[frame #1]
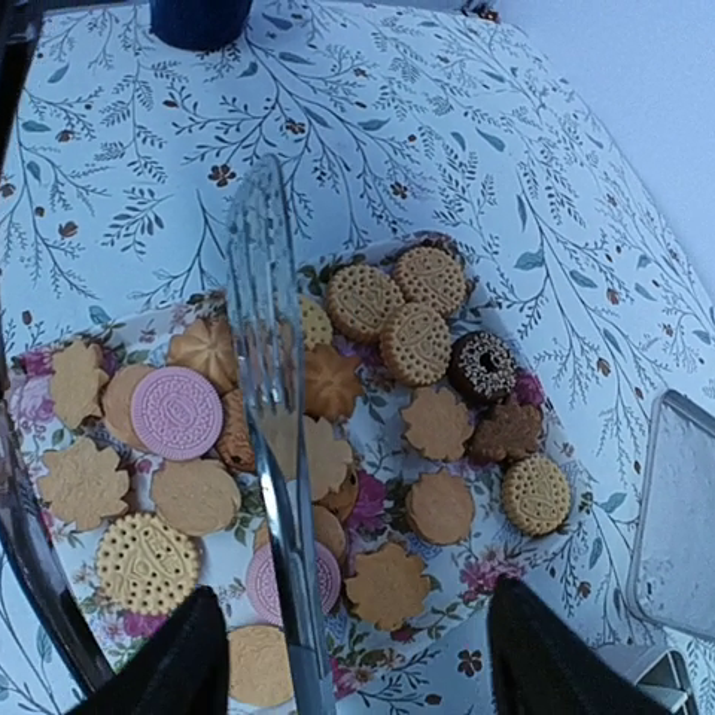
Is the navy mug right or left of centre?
left
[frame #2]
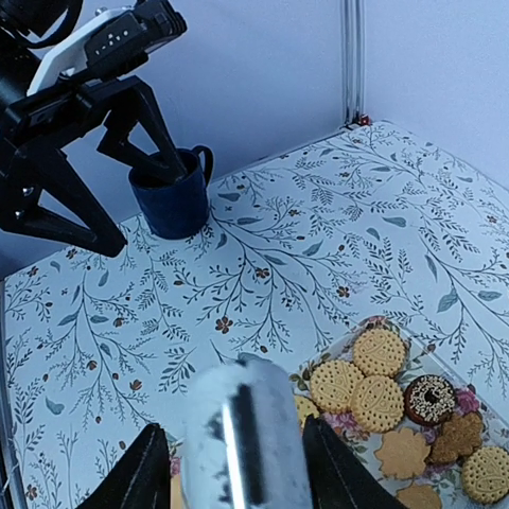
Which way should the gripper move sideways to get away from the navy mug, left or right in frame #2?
right
